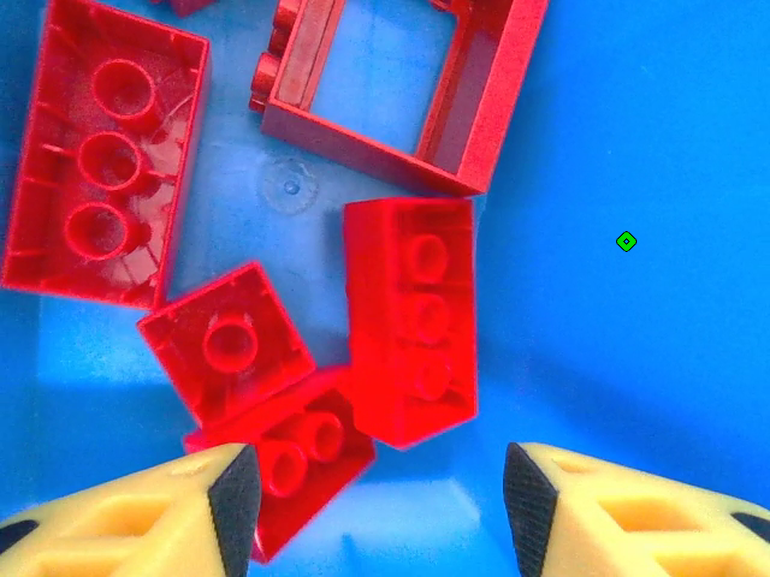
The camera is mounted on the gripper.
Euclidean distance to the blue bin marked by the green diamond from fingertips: 72 mm
